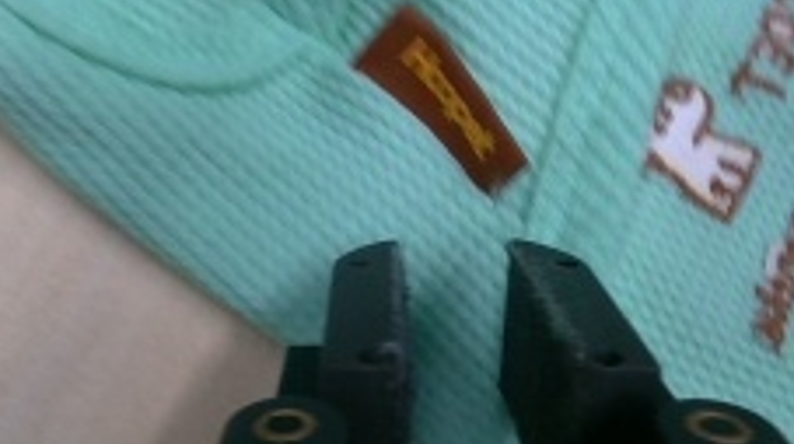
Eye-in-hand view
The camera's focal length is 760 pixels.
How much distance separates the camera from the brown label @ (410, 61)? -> Around 100 millimeters.
